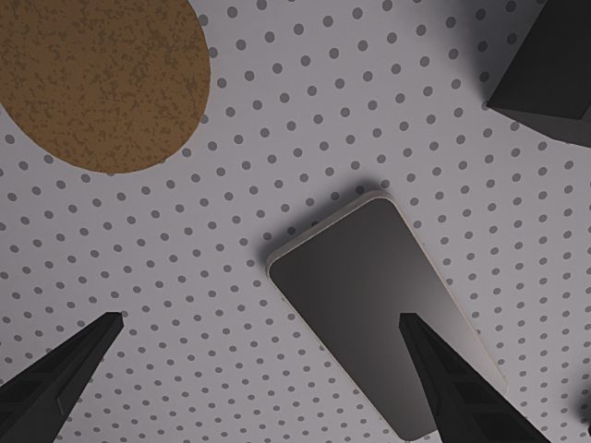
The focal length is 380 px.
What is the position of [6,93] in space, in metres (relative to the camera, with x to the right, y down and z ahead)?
(-0.124, -0.055, 0.162)

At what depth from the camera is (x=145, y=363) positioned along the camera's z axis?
22.0cm

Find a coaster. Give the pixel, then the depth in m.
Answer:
[104, 78], 0.161 m

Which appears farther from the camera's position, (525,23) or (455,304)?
(455,304)

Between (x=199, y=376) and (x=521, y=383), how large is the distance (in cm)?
19.7

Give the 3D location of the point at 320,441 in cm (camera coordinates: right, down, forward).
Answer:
(1.7, 14.4, 24.6)

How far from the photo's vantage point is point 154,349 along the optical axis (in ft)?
0.711

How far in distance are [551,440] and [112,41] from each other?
0.344 m

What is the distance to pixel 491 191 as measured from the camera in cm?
18.7

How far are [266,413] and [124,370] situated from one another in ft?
0.295

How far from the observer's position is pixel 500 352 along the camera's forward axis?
22.3 cm

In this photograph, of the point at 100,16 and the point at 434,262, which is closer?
the point at 100,16

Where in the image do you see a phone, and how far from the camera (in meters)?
[365, 301], 0.199 meters

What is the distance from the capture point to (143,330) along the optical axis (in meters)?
0.212

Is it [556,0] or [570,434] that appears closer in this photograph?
[556,0]

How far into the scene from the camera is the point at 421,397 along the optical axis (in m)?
0.224

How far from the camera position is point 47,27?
6.03 inches

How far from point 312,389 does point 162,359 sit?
0.300 feet

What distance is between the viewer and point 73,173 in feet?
0.587
